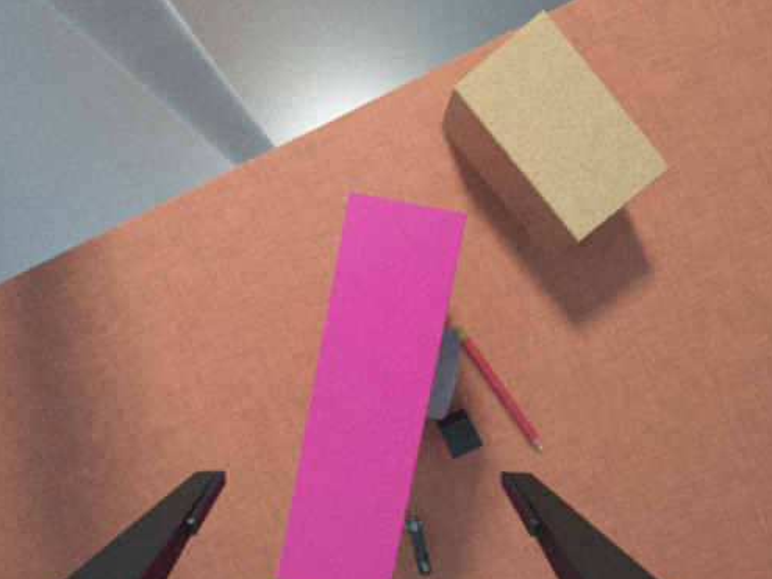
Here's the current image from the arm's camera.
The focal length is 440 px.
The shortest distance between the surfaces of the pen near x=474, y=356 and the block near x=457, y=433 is 0.026 m.
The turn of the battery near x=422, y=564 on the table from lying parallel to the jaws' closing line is 76°.
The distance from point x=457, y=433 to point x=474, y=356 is 0.058 m.
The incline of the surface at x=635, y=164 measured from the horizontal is 0°.
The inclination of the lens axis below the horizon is 89°.
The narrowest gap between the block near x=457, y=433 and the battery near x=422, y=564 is 0.059 m.
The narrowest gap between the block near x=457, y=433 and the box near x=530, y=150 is 0.133 m.
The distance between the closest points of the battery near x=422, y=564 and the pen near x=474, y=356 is 0.104 m.
